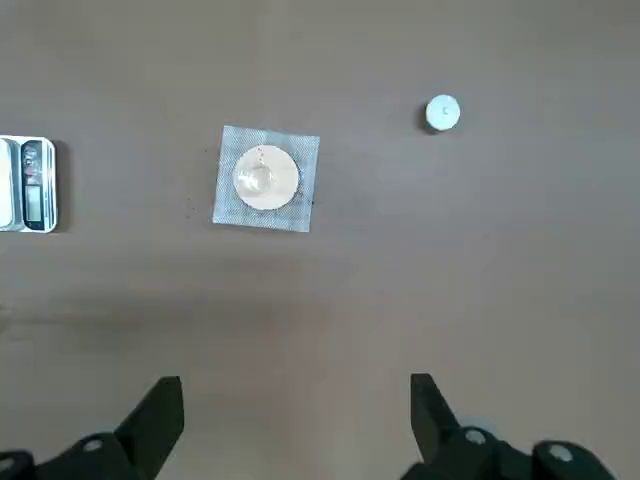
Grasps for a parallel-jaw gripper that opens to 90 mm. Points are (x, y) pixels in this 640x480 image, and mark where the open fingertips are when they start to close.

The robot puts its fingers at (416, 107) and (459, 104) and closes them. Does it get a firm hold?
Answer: Yes

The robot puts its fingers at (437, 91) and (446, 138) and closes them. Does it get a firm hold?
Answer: Yes

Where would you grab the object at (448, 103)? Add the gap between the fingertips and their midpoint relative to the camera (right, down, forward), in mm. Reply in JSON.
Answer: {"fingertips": [[425, 97], [450, 134]], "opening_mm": 71, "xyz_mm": [186, -200, 613]}

